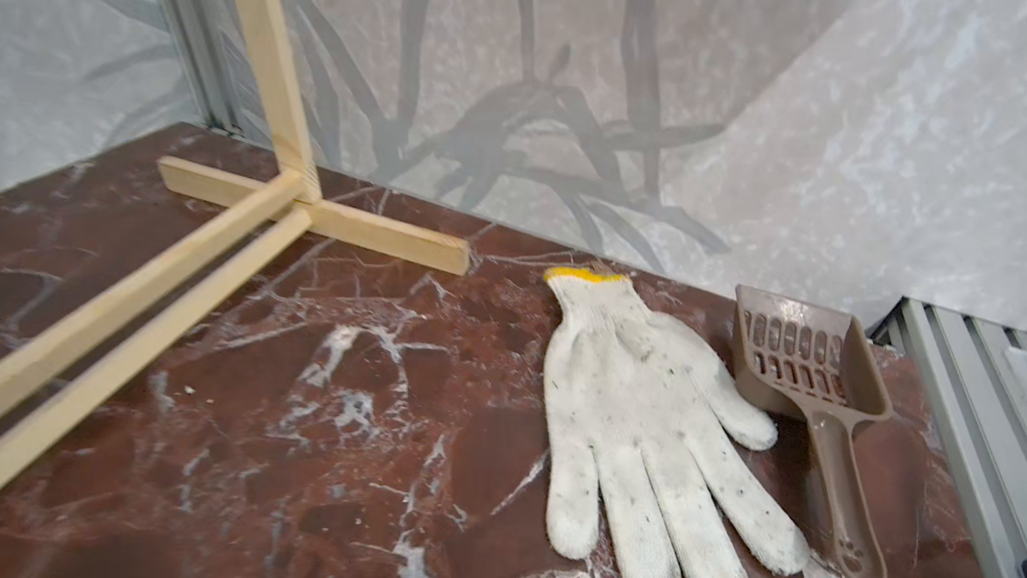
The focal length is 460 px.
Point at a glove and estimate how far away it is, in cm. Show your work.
Pixel: (641, 396)
Opposite edges: (550, 441), (775, 437)
Span in pixels = √((775 − 550)² + (441 − 437)²) = 225 px
True span ≈ 13.6 cm
Depth = focal length × true span ÷ span in pixels = 460 × 13.6 ÷ 225 = 27.8 cm
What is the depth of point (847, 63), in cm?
31.8
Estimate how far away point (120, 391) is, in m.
0.254
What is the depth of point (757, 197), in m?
0.392
